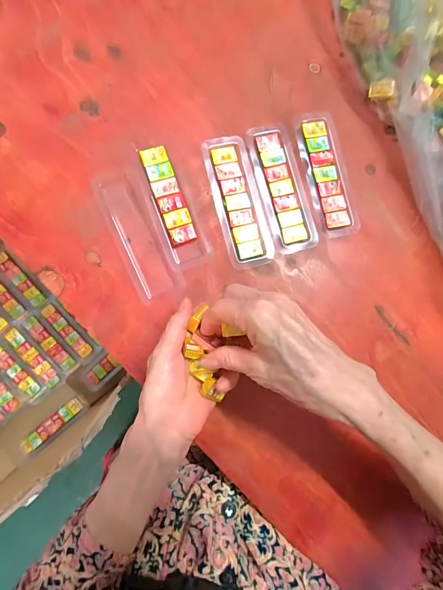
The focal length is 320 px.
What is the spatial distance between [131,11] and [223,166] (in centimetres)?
19.2

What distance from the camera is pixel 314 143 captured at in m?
0.35

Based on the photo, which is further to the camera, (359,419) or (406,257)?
(406,257)

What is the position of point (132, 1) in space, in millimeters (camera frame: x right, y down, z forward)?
(-95, -312, 337)

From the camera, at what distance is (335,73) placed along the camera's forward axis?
36.5cm

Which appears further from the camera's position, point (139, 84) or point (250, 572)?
point (139, 84)

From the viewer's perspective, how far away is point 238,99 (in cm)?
34.5

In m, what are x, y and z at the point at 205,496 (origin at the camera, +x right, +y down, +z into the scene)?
(-0.017, 0.207, 0.327)

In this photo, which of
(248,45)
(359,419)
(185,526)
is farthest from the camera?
(248,45)

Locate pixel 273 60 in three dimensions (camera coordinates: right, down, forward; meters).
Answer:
(0.058, -0.262, 0.355)

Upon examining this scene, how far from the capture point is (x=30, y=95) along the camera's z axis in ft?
1.05

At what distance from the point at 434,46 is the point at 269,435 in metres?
0.45

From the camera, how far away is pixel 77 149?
320 millimetres

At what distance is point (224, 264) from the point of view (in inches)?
12.86

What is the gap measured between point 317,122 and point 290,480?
1.236ft

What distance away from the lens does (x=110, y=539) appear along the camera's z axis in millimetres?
261

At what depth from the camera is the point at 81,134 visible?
32.2 cm

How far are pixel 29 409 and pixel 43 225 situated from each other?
483 mm

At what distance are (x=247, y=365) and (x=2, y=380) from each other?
580mm

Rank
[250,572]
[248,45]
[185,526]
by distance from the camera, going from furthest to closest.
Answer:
[248,45], [185,526], [250,572]

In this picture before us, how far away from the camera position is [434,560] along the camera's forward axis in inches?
11.15

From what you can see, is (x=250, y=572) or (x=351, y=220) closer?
(x=250, y=572)

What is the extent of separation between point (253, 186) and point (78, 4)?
264 mm
